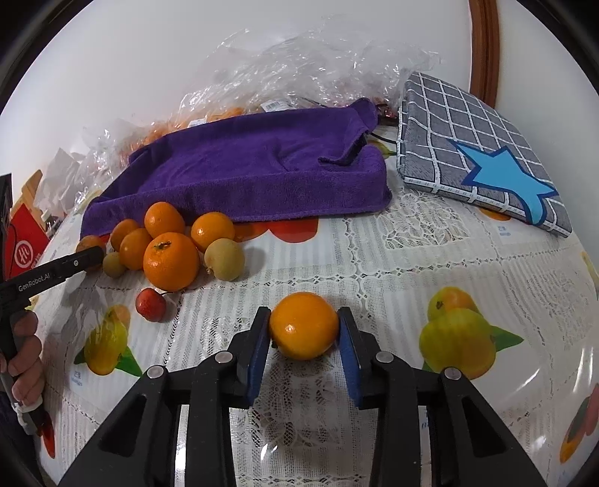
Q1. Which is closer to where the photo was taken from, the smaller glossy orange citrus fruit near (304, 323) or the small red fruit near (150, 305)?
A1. the smaller glossy orange citrus fruit

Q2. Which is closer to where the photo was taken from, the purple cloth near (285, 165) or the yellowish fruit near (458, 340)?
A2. the yellowish fruit

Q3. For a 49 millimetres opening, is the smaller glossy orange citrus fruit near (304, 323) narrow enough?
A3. yes

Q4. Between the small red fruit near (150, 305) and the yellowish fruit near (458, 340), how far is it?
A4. 193 millimetres

